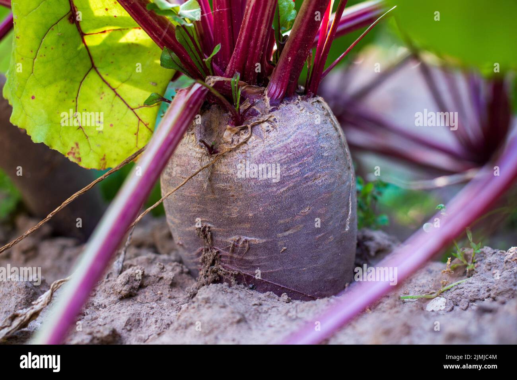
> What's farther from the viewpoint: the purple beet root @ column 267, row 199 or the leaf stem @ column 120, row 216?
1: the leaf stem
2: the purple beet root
2
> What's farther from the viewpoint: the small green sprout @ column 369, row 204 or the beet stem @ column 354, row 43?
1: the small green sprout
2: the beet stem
1
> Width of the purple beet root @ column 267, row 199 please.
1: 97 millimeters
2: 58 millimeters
1
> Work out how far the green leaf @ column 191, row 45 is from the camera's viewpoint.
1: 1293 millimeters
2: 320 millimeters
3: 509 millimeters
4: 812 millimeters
2
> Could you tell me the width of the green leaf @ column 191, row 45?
7 millimeters
